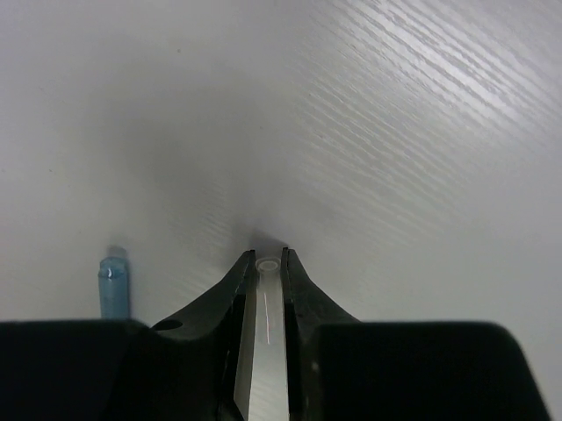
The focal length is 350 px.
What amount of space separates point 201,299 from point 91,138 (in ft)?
0.276

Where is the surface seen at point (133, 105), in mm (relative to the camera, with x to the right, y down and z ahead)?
(-55, -40, 129)

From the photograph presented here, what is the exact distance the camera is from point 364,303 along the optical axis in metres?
0.157

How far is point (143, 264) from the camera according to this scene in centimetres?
15.2

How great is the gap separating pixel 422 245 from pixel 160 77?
123 millimetres

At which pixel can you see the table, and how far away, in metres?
[395,132], 0.129 metres

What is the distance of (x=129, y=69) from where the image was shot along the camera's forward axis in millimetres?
124

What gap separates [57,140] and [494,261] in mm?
186

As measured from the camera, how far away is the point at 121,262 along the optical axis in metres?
0.150

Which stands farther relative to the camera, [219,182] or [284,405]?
[284,405]

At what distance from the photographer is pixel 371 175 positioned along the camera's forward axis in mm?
136

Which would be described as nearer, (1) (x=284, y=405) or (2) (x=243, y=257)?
(2) (x=243, y=257)

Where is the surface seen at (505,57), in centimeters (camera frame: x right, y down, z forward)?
(7.8, -5.4, 11.9)

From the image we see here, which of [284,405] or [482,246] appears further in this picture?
[284,405]

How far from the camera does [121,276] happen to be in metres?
0.149

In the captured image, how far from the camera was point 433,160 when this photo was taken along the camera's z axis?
133mm

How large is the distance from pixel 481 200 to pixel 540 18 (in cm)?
6.5

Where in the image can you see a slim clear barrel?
(266,307)

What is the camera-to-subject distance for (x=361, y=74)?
12.3 cm
